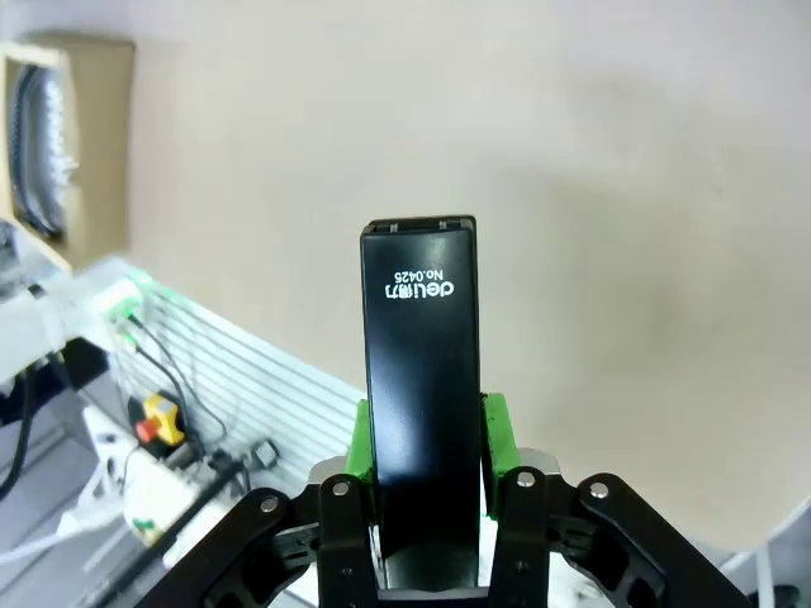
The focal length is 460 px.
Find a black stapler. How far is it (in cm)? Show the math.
Position in the image: (421, 367)
Edges: (371, 405), (481, 401)
Size in the image = √((481 - 371)² + (405 - 401)²) = 110 px
True size ≈ 2.7 cm
Distance = focal length · true size / size in the image = 460 · 2.7 / 110 = 11.3 cm
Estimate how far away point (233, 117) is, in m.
0.34
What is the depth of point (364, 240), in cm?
11.0
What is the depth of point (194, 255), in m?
0.43
